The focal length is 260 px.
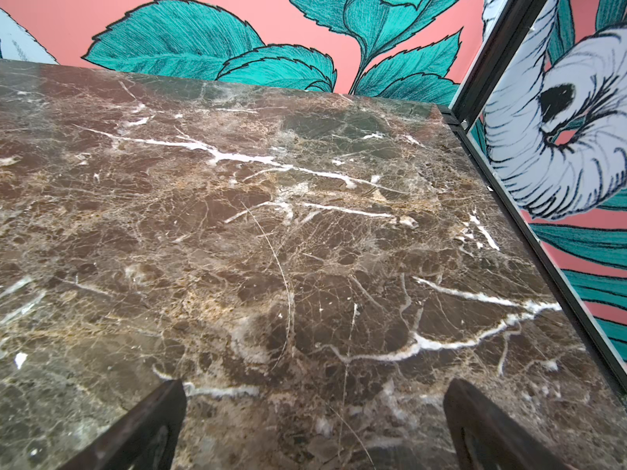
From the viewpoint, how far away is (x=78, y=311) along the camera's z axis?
160mm

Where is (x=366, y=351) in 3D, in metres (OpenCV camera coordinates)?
(0.034, 0.070, 0.167)

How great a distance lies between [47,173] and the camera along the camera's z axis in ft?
0.729

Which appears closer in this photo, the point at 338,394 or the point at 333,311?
the point at 338,394

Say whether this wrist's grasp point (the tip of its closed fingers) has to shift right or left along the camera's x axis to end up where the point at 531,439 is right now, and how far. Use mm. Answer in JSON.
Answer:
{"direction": "right", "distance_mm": 55}

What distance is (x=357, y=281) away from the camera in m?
0.196

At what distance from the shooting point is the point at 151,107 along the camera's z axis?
0.297 meters

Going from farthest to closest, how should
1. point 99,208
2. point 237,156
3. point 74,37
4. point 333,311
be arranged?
point 74,37
point 237,156
point 99,208
point 333,311

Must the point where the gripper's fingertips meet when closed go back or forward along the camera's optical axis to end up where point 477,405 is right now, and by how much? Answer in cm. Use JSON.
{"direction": "back", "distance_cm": 1.8}

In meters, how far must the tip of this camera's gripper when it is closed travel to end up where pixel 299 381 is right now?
0.065

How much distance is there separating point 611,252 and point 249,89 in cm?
41.9

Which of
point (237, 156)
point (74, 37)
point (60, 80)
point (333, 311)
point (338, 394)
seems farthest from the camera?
point (74, 37)

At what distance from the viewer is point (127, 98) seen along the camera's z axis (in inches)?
11.84

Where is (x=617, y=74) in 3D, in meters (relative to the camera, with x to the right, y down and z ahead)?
(0.284, -0.141, 0.252)

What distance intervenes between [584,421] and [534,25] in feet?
1.343

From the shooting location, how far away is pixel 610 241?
246mm

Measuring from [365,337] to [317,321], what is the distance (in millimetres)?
33

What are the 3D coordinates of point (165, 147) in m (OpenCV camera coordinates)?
(-0.144, -0.079, 0.260)

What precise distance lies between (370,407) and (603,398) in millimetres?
156

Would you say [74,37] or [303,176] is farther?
[74,37]

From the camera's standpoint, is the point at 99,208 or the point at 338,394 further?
the point at 99,208

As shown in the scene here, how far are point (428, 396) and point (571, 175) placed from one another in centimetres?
28.5

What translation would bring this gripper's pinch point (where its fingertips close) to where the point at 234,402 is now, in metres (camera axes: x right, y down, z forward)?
(-0.042, 0.032, 0.049)

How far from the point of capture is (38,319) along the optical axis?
15.5 centimetres

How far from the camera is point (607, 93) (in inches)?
10.14

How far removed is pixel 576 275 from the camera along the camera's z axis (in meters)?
0.271

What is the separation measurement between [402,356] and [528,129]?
337mm
